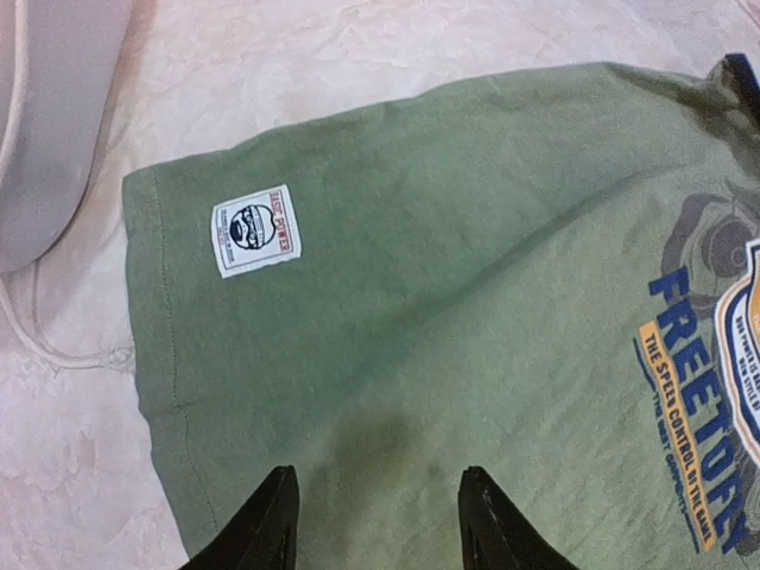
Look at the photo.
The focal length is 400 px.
is the small white label at <254, 226> left of the jaws
yes
How far ahead of the fingertips is the small white label at <254, 226>, measured along the gripper's pointing direction? Round it.
approx. 0.12 m
